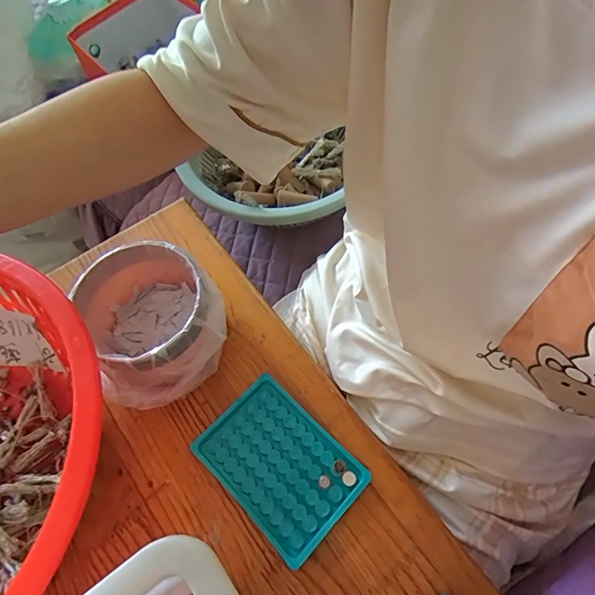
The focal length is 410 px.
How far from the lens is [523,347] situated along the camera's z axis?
0.852 ft

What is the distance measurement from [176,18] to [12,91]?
319mm

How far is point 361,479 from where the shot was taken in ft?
1.14

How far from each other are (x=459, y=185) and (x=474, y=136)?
3.0 centimetres

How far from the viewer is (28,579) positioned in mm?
236

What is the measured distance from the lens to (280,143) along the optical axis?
0.34m

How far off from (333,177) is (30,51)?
56.5 centimetres

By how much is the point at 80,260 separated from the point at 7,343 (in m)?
0.12

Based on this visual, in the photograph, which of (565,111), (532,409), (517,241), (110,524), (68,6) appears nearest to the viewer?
(565,111)

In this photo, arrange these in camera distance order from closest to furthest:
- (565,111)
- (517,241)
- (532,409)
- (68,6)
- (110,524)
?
(565,111) < (517,241) < (532,409) < (110,524) < (68,6)

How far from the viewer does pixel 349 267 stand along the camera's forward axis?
438 mm

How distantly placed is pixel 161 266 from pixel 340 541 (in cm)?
29.0

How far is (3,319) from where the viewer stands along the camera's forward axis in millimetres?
382

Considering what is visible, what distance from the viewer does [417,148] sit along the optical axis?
0.26 meters

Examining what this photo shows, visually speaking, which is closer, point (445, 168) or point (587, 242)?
point (587, 242)

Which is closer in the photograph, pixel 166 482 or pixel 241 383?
pixel 166 482

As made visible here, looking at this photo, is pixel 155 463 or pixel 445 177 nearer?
pixel 445 177

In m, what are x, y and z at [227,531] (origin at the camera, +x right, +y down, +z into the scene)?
(-0.058, 0.194, 0.343)

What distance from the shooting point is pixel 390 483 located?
1.158ft

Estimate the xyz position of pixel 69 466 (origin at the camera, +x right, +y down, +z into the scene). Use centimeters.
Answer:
(-14.4, 10.7, 26.2)

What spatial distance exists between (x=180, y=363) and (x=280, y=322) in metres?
0.11

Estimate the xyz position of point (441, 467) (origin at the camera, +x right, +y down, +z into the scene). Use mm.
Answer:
(133, 158, 383)

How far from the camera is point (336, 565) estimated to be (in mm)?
325
